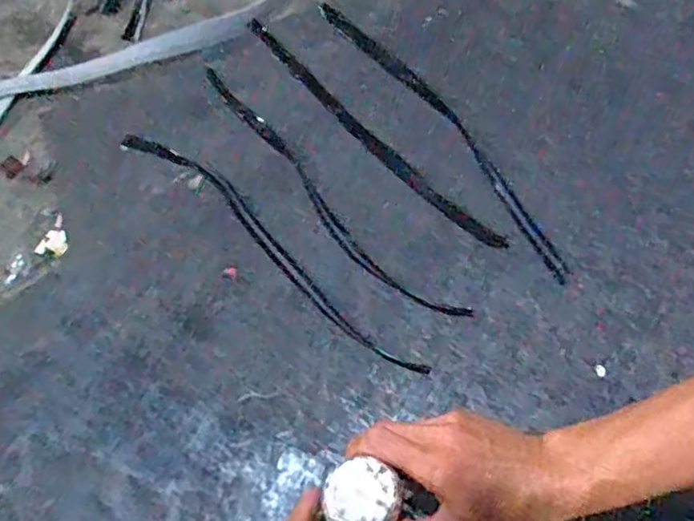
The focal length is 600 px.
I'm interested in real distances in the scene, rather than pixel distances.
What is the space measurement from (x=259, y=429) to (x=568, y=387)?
29.6cm

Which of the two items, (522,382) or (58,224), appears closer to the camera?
(522,382)

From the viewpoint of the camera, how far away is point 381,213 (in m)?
0.674

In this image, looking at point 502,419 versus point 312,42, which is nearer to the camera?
point 502,419

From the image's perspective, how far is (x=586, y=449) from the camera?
0.398m

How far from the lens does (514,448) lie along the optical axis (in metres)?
0.413

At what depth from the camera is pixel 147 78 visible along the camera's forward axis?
78.7 centimetres

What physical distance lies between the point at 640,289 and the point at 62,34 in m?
0.863

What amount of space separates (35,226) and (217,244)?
0.235 meters

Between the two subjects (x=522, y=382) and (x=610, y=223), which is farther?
(x=610, y=223)

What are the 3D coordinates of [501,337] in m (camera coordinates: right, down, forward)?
(0.153, 0.077, 0.600)

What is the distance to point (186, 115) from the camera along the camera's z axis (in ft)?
2.485

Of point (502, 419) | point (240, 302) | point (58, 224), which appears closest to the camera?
point (502, 419)

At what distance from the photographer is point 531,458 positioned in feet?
1.336

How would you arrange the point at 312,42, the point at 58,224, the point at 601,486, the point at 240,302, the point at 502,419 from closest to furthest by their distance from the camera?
the point at 601,486, the point at 502,419, the point at 240,302, the point at 58,224, the point at 312,42

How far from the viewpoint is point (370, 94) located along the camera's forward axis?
2.443 ft

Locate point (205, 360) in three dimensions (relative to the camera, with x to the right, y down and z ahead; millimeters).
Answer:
(-141, 100, 602)

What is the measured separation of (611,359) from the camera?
58.5 cm

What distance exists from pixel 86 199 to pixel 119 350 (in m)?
0.220

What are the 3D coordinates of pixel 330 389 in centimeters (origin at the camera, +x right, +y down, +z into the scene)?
(-1.6, 12.6, 58.9)

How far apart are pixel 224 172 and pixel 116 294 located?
18.4 centimetres

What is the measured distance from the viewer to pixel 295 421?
57.4 cm

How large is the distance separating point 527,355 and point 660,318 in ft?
0.463
